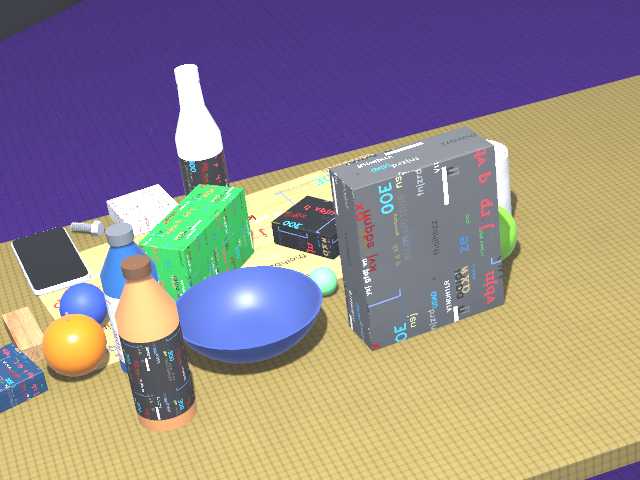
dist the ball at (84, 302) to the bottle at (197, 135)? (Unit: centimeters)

28 centimeters.

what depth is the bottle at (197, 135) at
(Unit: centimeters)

175 centimeters.

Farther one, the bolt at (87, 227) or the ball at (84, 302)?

The bolt.

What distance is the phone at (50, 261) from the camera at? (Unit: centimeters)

180 centimeters.

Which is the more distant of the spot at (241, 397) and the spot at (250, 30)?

The spot at (250, 30).

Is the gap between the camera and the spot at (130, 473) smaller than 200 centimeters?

Yes.

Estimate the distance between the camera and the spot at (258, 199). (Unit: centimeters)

190 centimeters.

